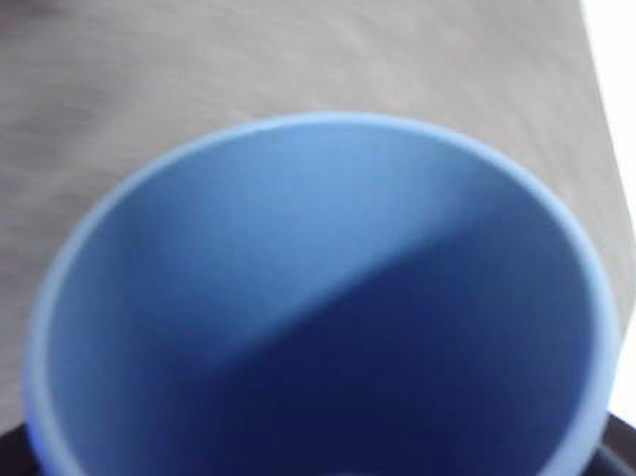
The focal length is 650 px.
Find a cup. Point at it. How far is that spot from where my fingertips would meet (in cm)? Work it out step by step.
Where the fingertips would meet: pixel (328, 371), depth ≈ 13.4 cm
Cup: pixel (328, 323), depth ≈ 12.8 cm
Forward = object depth − fingertip depth = 12.8 − 13.4 = -0.6 cm
Right of the fingertips ≈ 0.0 cm
Down from the fingertips ≈ -1.1 cm
Straight-line distance = √(forward² + right² + down²) = √((-0.6)² + 0.0² + (-1.1)²) = 1.3 cm
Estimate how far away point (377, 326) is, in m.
0.127
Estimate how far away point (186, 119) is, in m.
0.283
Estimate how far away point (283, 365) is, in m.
0.132
